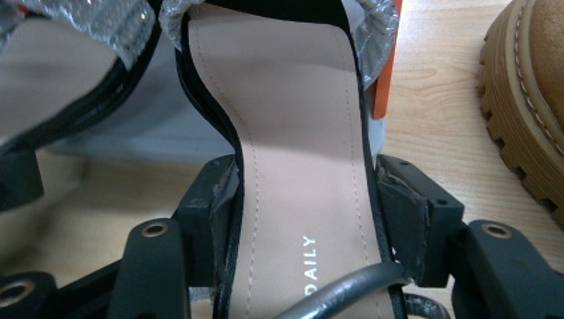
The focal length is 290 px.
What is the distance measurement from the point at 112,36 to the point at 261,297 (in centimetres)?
13.6

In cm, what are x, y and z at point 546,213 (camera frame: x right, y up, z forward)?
(13.4, -2.8, 14.5)

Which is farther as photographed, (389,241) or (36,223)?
(36,223)

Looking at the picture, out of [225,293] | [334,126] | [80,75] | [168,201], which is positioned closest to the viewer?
[225,293]

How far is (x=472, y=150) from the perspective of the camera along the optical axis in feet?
0.541

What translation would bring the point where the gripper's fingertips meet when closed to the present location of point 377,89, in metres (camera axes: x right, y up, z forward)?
(0.045, 0.045, 0.049)

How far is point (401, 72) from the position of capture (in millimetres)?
196

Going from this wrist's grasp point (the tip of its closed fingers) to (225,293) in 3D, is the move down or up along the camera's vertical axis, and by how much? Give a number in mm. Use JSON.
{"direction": "down", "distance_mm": 27}

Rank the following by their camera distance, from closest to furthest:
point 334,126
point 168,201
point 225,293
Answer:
point 225,293 < point 334,126 < point 168,201

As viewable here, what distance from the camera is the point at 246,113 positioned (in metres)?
0.099

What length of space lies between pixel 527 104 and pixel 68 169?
27.0 cm

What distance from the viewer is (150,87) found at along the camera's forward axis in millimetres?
206

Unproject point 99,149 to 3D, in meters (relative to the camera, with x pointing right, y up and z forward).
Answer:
(-0.118, 0.006, 0.186)

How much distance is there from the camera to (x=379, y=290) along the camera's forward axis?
0.235 ft

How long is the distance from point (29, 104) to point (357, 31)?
0.153 m

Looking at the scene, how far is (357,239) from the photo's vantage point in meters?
0.080

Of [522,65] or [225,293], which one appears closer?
[225,293]

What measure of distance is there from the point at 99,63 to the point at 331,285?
144mm

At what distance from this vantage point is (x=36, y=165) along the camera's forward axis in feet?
0.405

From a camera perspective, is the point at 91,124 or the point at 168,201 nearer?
the point at 91,124

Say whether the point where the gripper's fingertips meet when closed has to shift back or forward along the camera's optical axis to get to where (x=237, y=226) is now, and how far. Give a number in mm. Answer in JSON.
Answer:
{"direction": "back", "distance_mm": 30}

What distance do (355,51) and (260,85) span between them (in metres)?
0.043

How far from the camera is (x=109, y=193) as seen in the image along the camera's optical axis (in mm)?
179

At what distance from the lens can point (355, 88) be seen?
10.9 centimetres

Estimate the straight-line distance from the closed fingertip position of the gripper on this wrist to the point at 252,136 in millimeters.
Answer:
28

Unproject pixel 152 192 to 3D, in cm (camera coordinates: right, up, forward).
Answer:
(-7.9, -2.0, 17.7)

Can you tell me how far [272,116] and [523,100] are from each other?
132 mm
